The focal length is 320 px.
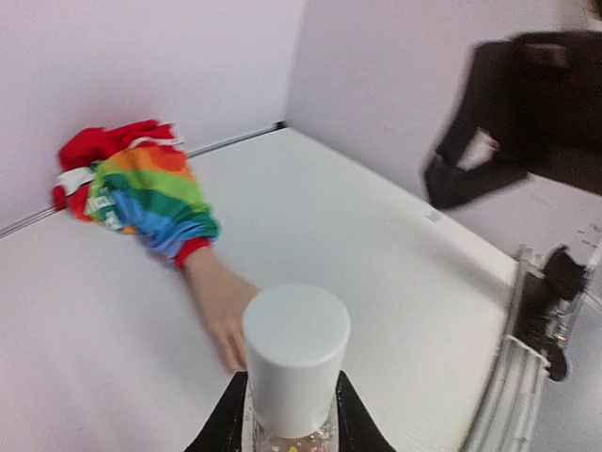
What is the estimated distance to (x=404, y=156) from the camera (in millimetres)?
738

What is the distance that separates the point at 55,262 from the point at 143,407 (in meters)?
0.269

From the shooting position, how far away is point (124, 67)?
489 mm

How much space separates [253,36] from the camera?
2.222ft

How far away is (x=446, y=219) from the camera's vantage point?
66.9cm

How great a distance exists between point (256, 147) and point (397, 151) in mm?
347

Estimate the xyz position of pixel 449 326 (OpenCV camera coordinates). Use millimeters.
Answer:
(241, 163, 435)

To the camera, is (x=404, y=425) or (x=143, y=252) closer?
(x=404, y=425)

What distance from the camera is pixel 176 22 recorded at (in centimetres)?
51.4

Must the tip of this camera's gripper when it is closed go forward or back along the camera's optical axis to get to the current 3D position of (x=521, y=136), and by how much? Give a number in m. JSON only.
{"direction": "forward", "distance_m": 0.019}

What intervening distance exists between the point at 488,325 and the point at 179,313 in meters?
0.479

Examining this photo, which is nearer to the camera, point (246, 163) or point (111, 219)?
point (111, 219)

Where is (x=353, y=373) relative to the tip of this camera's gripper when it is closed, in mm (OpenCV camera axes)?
(74, 136, 266)

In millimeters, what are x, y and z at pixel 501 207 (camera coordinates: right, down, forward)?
(468, -28, 613)

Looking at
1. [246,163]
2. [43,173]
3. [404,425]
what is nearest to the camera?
[404,425]

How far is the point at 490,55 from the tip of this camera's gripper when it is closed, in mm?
142

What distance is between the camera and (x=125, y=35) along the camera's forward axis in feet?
1.488

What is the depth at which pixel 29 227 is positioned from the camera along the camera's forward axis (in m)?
0.433

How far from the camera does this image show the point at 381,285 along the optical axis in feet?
1.583

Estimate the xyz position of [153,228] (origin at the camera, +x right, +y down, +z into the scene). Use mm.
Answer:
(-198, 12, 427)

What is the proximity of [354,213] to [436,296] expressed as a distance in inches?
9.05

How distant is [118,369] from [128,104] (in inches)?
18.71

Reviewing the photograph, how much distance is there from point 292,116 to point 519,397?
0.878 metres

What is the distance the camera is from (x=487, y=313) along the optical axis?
1.530 ft

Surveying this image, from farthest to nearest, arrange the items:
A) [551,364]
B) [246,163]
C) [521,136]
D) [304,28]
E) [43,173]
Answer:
[304,28] → [246,163] → [43,173] → [551,364] → [521,136]

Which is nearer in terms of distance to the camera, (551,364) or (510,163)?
(510,163)

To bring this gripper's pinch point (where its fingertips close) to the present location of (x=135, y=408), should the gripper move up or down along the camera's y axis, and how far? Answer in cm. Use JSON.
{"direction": "down", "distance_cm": 15.1}
